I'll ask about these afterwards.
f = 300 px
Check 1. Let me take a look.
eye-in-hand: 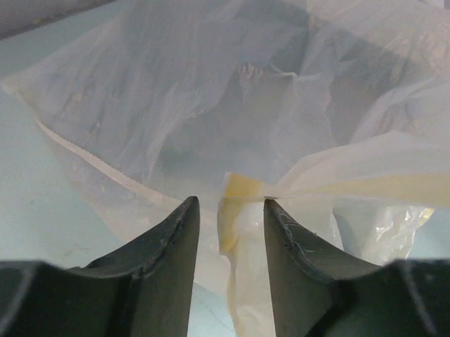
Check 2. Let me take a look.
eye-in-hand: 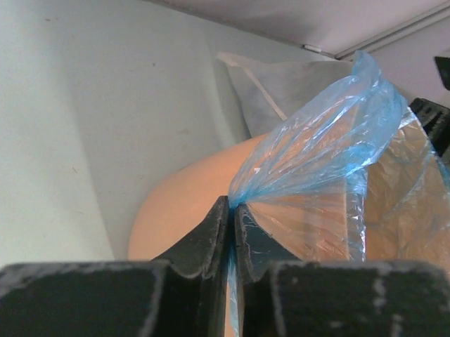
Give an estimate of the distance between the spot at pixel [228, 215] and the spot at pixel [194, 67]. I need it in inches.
13.8 inches

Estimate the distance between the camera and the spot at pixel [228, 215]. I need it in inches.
4.8 inches

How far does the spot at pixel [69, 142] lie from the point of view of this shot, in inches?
11.7 inches

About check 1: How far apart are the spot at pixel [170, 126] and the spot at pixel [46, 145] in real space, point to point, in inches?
6.0 inches

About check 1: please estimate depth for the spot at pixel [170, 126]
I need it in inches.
10.3 inches

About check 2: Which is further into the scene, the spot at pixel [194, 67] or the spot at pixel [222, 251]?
the spot at pixel [194, 67]

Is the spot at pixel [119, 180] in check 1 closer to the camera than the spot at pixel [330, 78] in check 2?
yes

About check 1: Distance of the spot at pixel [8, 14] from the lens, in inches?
13.5 inches

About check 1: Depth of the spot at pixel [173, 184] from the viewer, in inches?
9.9 inches

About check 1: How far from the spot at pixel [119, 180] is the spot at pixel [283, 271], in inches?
7.3 inches

